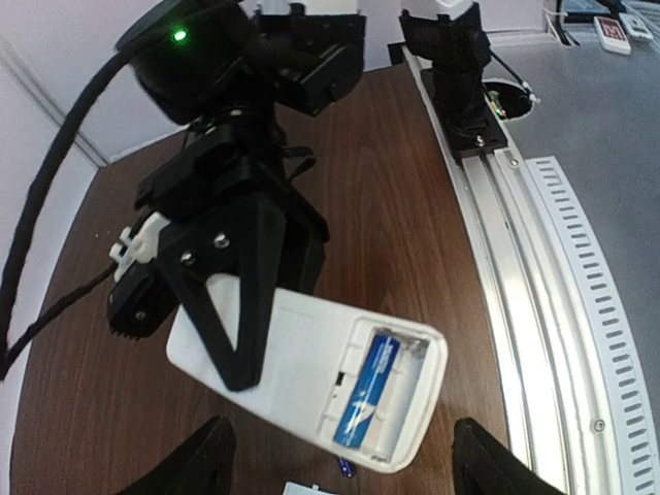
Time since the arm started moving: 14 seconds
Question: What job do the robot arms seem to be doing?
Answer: They seem to be putting batteries into a white handheld device or taking them out.

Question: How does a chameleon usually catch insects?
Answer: It shoots out its long, sticky tongue to grab them.

Question: Quick one: the spot at <291, 152> or the spot at <490, 237>, which is farther out from the camera?
Answer: The spot at <490, 237>

Question: What is the distance between the camera and the spot at <567, 274>? Answer in centimeters.
Answer: 26.8 centimeters

Question: please estimate depth for the spot at <84, 84>
Answer in centimeters.
Answer: 53.5 centimeters

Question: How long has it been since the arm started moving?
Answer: 14 seconds

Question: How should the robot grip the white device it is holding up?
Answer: Hold it firmly but gently by its casing, so it doesn't slip or crack.

Question: Can you tell how far the spot at pixel <299, 356> is from the camera? Answer in centimeters.
Answer: 12.9 centimeters

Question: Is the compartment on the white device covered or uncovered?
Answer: Uncovered

